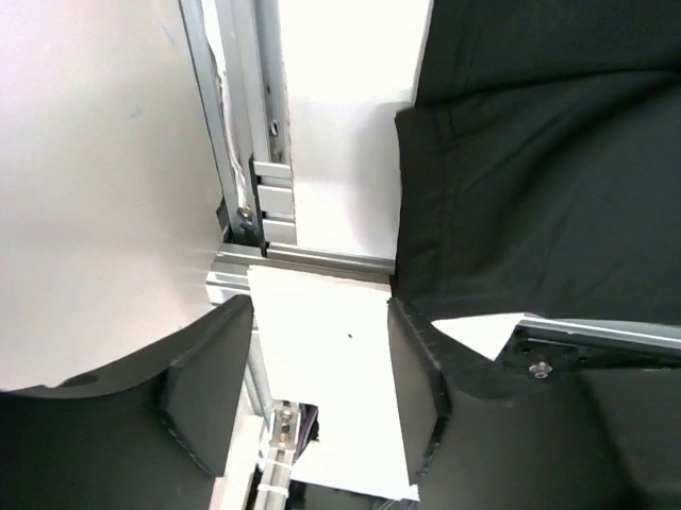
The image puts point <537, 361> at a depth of 12.4 inches.
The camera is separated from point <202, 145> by 10.2 inches.
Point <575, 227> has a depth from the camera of 8.4 inches.
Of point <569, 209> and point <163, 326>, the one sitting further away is point <163, 326>.
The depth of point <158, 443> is 2.7 inches.
